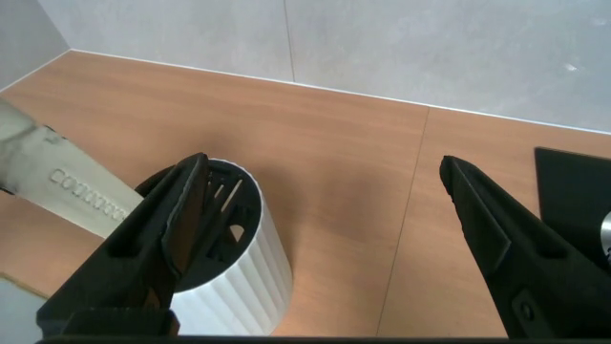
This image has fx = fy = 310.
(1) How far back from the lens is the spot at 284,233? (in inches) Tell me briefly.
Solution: Somewhere near 20.6 inches.
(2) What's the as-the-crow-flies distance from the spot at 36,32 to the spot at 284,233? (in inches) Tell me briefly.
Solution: ~38.6 inches
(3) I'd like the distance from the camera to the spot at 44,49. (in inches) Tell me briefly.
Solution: Roughly 36.6 inches.
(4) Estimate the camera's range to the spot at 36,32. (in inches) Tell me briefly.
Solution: It's about 35.7 inches away.
